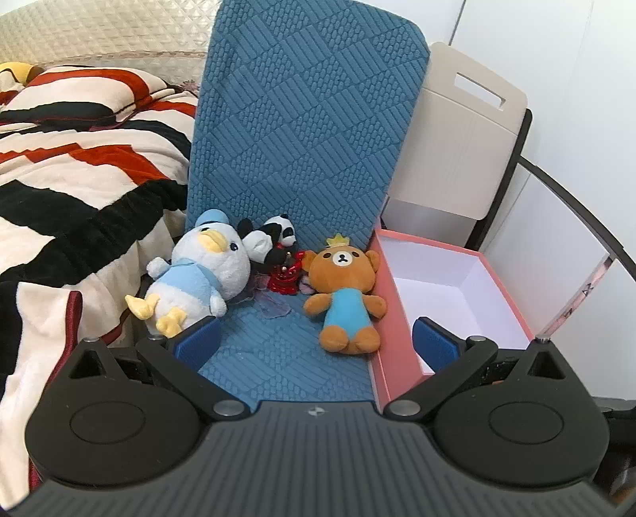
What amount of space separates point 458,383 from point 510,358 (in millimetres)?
28

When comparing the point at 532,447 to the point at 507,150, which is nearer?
the point at 532,447

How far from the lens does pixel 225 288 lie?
367 mm

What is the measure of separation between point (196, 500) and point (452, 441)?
0.050 meters

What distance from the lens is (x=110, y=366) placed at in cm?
6.9

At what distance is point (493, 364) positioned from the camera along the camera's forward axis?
0.081 metres

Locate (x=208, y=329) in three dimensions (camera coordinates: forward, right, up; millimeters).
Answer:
(119, -48, -29)

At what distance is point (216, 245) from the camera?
1.156ft

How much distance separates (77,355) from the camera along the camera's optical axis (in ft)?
0.228

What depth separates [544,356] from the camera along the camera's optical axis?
2.97 inches

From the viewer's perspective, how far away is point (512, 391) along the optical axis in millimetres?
59

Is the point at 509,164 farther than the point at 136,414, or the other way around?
the point at 509,164

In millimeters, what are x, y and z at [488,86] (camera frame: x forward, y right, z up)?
(357, 273, 285)

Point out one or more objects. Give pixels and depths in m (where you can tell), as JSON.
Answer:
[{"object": "long blue quilted cushion", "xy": [302, 131]}, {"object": "yellow crown", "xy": [338, 241]}, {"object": "small black-and-white plush panda", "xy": [270, 238], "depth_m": 0.405}, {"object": "small glossy red trinket", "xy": [284, 276]}]

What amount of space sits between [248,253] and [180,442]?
361 mm

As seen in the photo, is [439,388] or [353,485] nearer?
[353,485]

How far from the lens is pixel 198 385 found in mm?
69
